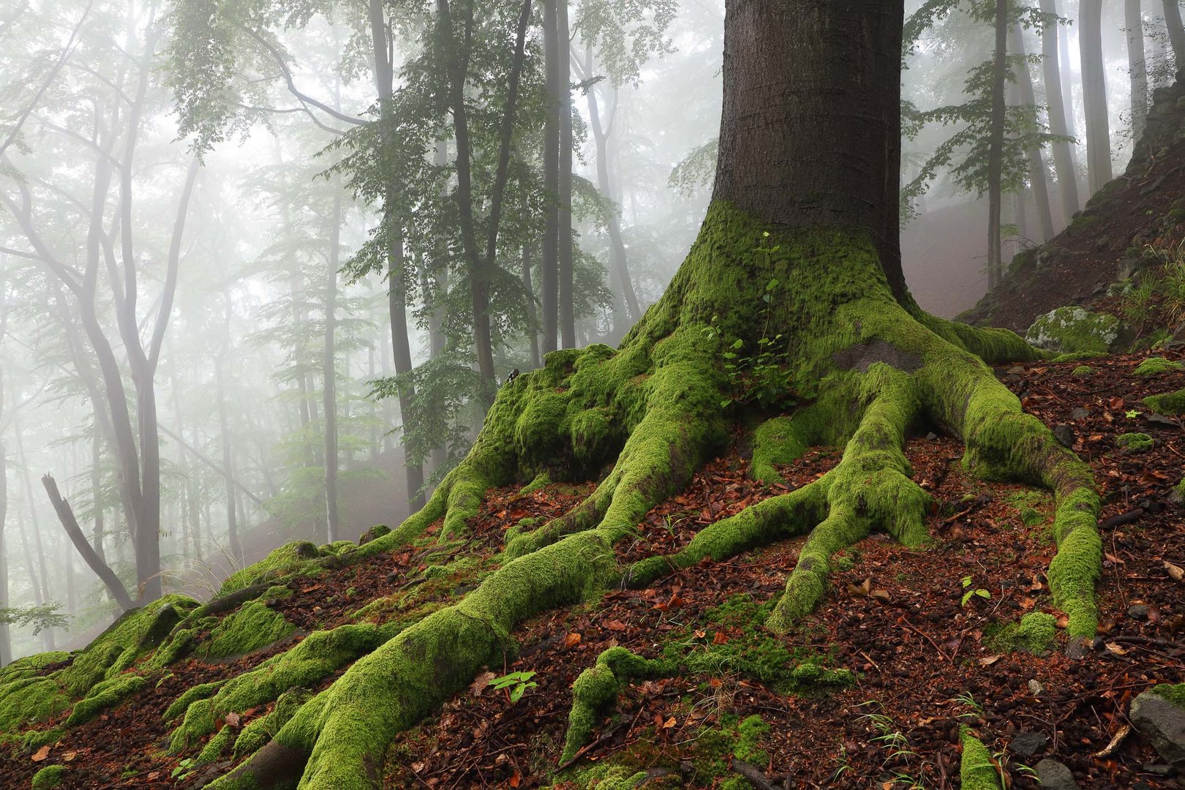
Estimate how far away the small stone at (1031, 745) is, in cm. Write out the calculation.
Endpoints: (1011, 750), (1047, 736)
Actual span ≈ 11.1 cm
Span in pixels = sqrt((1047 - 1011)^2 + (750 - 736)^2) = 39 px
Focal length ≈ 630 px
Distance from the camera = focal length * actual span / span in pixels = 630 * 11.1 / 39 = 179.3 cm
